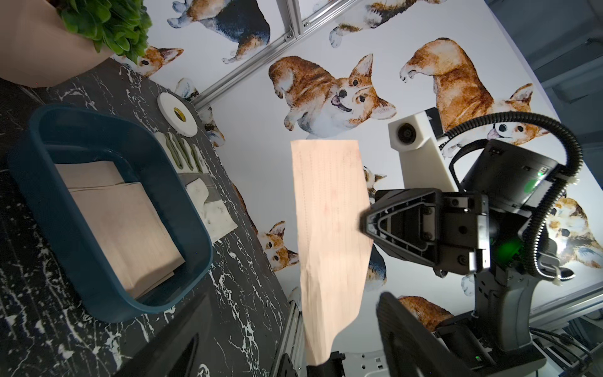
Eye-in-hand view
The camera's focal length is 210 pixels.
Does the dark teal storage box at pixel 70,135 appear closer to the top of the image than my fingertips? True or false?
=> true
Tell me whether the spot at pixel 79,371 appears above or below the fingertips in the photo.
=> below
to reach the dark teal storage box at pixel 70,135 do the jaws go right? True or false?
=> false
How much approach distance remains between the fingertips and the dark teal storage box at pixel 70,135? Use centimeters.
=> 19.7
